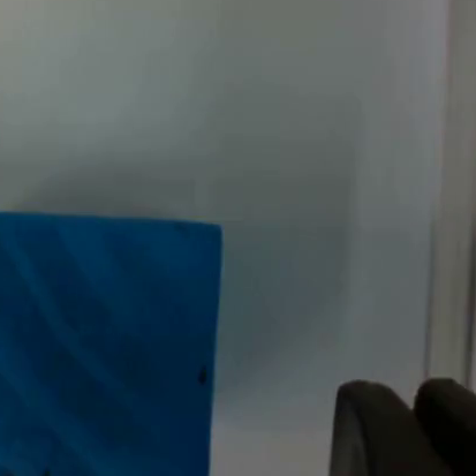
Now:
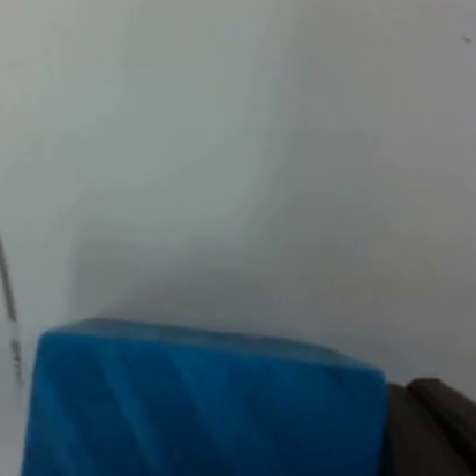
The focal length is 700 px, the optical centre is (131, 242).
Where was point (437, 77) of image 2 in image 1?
out of view
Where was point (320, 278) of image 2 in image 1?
[54, 162]
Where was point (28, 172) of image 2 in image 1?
out of view
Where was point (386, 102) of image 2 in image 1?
[103, 7]
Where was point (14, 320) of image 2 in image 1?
out of view
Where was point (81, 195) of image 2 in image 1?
out of view
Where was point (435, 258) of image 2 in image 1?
[145, 141]
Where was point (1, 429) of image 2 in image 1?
out of view
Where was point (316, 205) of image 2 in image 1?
[48, 99]
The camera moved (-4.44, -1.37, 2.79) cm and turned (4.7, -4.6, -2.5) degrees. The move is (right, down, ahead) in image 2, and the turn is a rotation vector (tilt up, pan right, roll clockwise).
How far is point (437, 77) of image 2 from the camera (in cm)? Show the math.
In image 1: out of view, so can't triangulate
Depth by eye ≈ 14.9 cm
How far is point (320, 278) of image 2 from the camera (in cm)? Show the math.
In image 1: (54, 162)
Lens distortion: small
Corrected for the turn = (54, 162) rotated by (-4.7, 4.6, 2.5) degrees = (113, 218)
Disparity in x = 113 - 320 = -207 px
Pixels from centre = 113 - 131 = -18 px
Depth = (focal length * move right - pixels from centre * move ahead) / disparity = (700 * (-4.44) - (-18) * 2.79) / (-207) = (-3108 - (-50.22)) / (-207) = -3057.78 / (-207) = 14.8 cm
